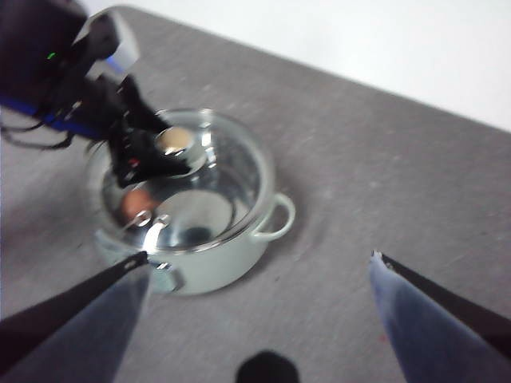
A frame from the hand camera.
L/R offset from the jaws to the lid at [208, 205] (metres; use signs: + is right)	-0.08
the pot at [203, 227] forward offset from the jaw tips along the gripper's pointing direction (metres)	0.36
sideways offset of the pot at [203, 227] from fingertips (metres; use signs: + is right)	-0.09
required lateral move for the handle at [281, 199]	right
forward gripper travel left to the lid at [208, 205] (metres)	0.40
